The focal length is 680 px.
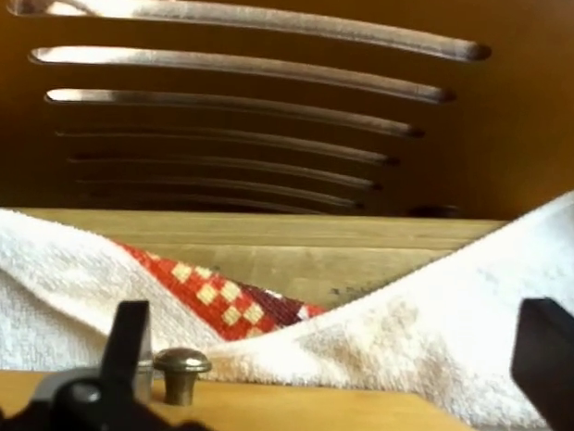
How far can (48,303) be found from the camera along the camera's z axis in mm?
261

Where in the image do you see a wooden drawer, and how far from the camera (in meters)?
(298, 429), 0.219 meters

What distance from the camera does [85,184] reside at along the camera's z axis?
0.492 m

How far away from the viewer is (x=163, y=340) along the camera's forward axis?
0.274 m

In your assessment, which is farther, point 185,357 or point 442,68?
point 442,68

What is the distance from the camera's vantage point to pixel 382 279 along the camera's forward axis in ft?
0.986

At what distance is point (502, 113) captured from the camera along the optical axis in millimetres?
381

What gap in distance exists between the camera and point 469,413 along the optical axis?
28.7 cm

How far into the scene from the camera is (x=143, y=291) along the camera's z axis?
0.270 meters

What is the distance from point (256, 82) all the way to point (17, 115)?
0.467 feet

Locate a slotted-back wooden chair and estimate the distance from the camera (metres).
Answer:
[242,40], 0.329 metres

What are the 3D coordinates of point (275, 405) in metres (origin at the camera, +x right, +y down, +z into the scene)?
(-0.004, 0.069, 0.244)

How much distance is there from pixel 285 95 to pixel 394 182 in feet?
0.432

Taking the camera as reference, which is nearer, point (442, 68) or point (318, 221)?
point (318, 221)

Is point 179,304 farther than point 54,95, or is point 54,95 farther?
point 54,95

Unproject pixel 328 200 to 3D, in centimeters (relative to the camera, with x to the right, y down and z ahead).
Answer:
(3.0, -1.1, 52.5)

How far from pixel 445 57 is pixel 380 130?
0.091 m

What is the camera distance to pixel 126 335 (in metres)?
0.134

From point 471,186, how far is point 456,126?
89 millimetres
